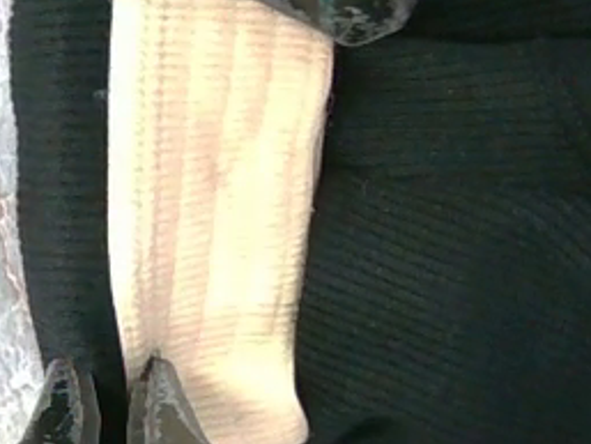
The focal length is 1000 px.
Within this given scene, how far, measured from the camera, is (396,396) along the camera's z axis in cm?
15.0

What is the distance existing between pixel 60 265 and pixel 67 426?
0.036m

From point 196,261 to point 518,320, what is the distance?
0.046m

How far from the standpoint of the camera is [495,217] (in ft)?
0.472

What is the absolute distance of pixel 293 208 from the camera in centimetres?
15.2

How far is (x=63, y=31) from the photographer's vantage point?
0.449ft

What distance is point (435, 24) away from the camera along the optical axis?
15.4cm

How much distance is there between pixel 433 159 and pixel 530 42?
0.067 ft

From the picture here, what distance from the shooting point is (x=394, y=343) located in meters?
0.149

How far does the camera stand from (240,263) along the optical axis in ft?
0.492

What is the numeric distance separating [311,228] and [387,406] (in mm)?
29

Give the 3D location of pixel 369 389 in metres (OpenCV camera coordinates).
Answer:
(0.010, 0.025, 0.151)

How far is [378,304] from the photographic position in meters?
0.150

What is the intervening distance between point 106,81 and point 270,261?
0.121 feet

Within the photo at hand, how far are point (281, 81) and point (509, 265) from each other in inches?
1.62

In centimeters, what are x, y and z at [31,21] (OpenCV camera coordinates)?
(-3.8, -2.9, 14.1)

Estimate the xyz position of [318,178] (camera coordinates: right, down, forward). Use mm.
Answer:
(3, -7, 156)

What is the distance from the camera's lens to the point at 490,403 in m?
0.146
